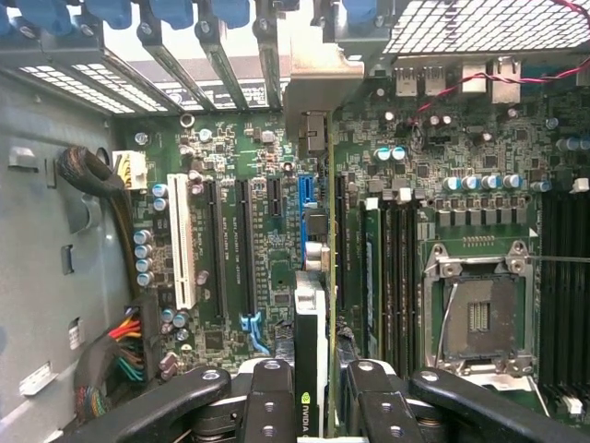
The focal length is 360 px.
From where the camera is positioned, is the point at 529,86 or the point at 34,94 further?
the point at 529,86

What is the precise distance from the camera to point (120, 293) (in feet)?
0.766

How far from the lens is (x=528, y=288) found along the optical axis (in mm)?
248

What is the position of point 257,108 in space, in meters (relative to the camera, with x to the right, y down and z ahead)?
(-0.023, -0.075, 0.231)

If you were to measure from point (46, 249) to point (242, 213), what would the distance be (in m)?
0.109

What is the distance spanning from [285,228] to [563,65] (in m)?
0.201

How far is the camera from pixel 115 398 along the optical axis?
7.80 inches

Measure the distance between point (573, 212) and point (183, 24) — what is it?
261 millimetres

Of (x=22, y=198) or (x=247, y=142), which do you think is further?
(x=247, y=142)

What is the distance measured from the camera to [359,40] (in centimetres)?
12.9

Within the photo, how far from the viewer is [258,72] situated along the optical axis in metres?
0.235

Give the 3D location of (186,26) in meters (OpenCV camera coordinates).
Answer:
(-0.037, -0.068, 0.123)

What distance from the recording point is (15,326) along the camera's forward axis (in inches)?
5.74

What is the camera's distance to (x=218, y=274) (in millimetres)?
243

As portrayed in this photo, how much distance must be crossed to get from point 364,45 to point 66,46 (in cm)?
10.6

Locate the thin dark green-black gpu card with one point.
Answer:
(310,365)

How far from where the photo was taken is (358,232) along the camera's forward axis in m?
0.243

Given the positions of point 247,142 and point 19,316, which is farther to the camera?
point 247,142
